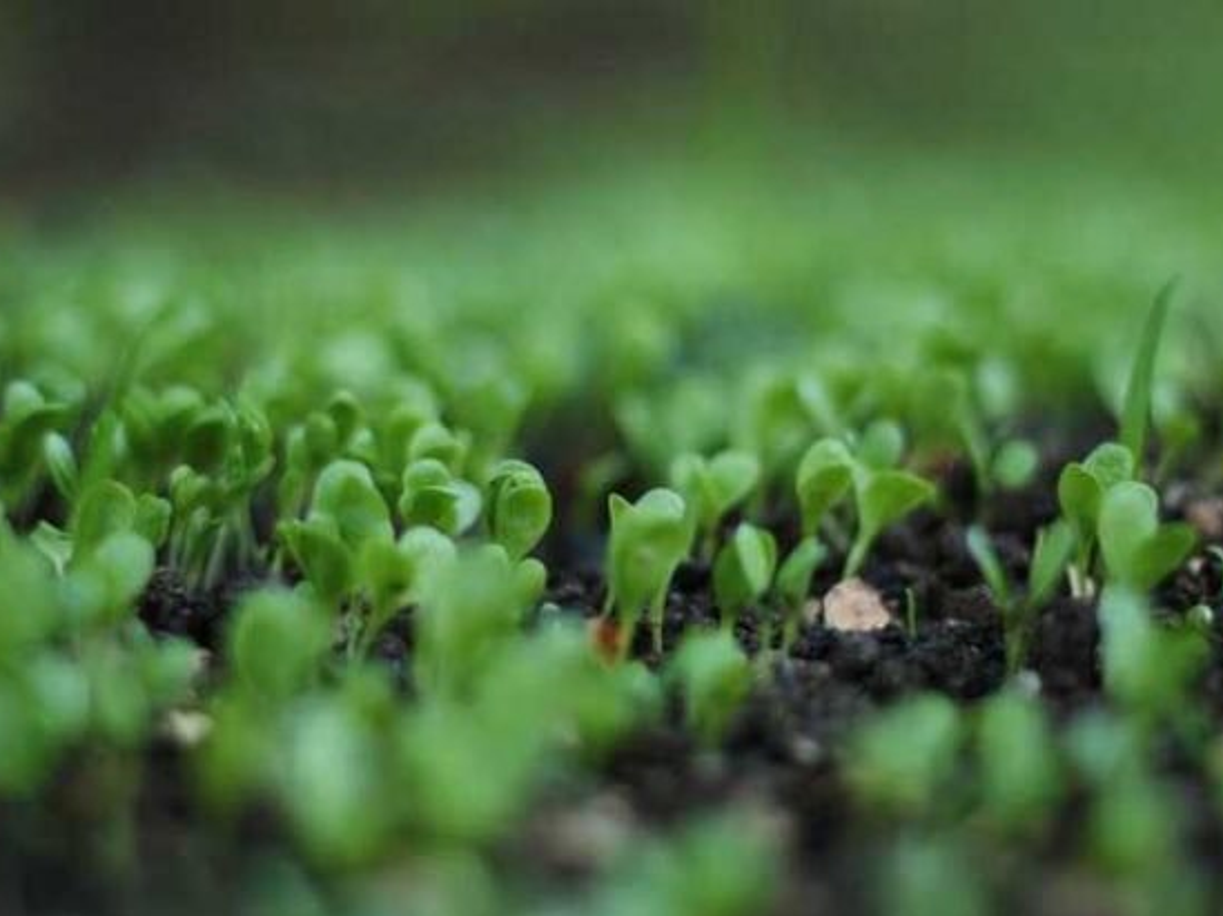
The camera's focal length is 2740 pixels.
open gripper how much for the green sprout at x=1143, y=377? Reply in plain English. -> From the image, the width of the green sprout at x=1143, y=377 is estimated at 0.3 cm.
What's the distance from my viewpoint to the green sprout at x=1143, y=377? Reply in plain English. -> From where the picture was taken, the green sprout at x=1143, y=377 is about 39.3 cm away.
